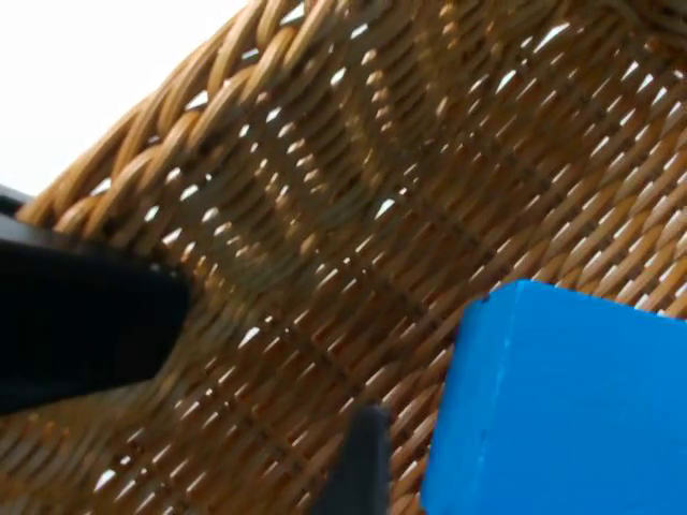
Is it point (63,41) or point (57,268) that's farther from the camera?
Point (63,41)
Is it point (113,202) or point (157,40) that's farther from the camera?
Point (157,40)
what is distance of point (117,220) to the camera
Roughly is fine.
Approx. 12 cm
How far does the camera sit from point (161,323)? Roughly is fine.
Approx. 12 cm
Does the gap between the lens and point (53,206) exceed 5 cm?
Yep
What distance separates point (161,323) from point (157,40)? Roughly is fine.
Approx. 26 cm
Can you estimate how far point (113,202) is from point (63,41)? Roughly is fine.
Approx. 26 cm
